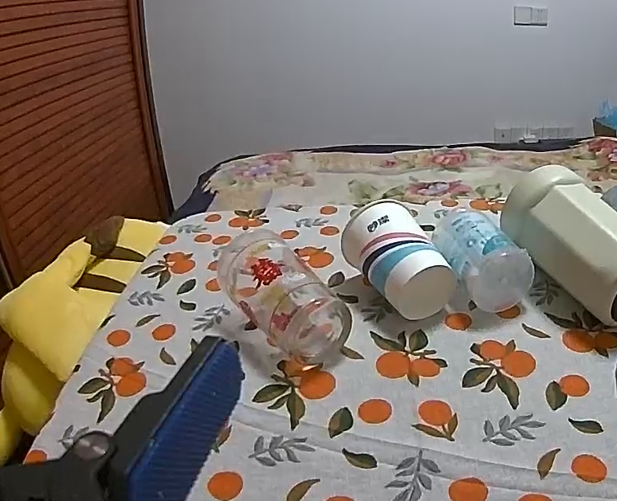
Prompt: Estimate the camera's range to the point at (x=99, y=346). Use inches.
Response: 14.7 inches.

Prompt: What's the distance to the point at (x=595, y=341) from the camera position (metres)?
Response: 0.309 metres.

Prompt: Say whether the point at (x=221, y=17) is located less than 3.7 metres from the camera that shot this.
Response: Yes.

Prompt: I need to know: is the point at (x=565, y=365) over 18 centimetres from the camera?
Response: Yes.

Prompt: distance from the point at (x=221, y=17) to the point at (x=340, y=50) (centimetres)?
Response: 59.6 centimetres.

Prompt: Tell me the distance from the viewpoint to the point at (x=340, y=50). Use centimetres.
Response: 212.4 centimetres.

